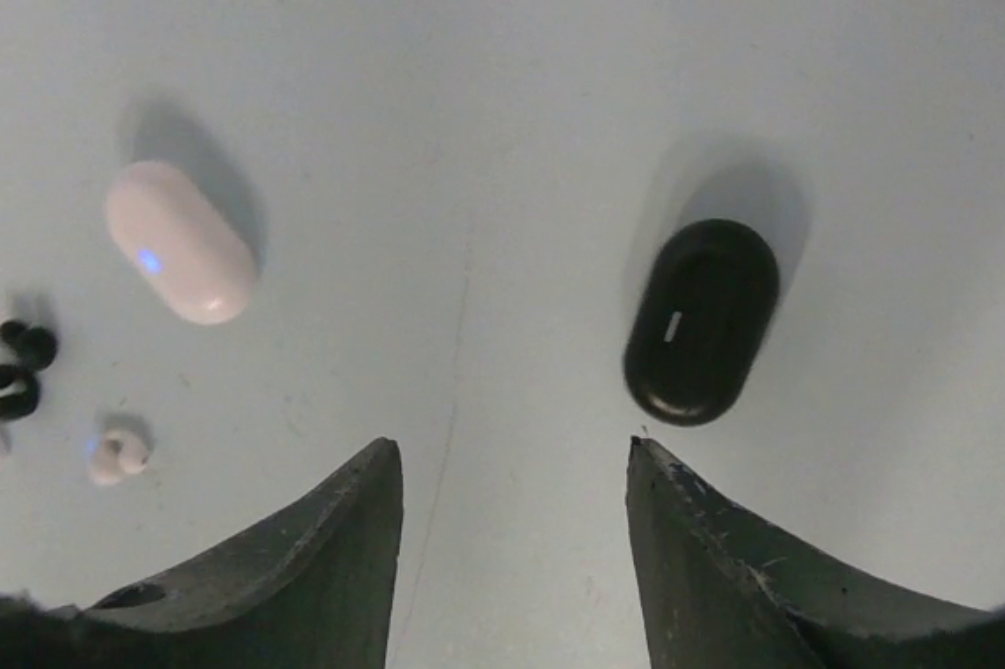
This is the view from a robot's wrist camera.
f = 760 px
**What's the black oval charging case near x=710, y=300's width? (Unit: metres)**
Close to 0.038 m.

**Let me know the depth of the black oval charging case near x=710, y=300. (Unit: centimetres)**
It's roughly 22.6 cm from the lens.

